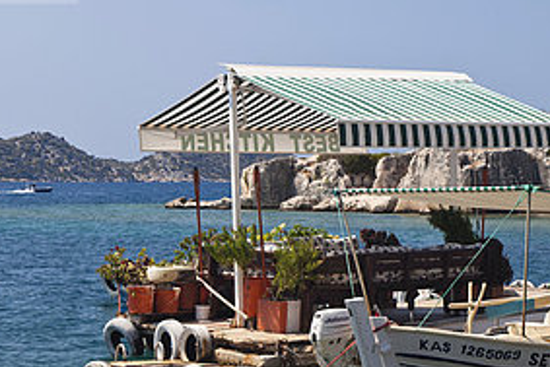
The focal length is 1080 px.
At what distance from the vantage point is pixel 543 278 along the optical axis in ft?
129

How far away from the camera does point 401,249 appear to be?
65.5ft

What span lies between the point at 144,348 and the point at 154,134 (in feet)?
14.5

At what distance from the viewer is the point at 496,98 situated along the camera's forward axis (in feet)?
71.9

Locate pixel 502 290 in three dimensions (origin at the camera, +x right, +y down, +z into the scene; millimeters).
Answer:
(4625, 2169, 21704)

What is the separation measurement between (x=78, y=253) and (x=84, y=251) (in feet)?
5.77

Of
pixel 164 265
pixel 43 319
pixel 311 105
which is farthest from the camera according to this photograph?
pixel 43 319

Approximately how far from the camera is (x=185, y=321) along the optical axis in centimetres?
2163

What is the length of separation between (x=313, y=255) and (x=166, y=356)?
343cm

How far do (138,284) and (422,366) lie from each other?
9.68 m

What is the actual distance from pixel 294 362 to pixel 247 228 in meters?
2.86

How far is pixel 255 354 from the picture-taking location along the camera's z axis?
61.6ft

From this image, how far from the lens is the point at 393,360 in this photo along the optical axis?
1327 centimetres

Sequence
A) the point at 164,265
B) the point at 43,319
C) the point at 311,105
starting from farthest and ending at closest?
1. the point at 43,319
2. the point at 164,265
3. the point at 311,105

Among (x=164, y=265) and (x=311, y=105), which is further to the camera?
(x=164, y=265)

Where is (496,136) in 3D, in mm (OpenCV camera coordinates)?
(3962, -842, 19224)

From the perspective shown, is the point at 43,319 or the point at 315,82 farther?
the point at 43,319

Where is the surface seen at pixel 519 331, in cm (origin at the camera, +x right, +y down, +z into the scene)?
(350, 211, 1520)

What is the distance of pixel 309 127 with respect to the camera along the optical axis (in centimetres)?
2265

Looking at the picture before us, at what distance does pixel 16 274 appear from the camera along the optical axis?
152 feet

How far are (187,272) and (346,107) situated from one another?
527cm

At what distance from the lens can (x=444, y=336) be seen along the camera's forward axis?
13264mm
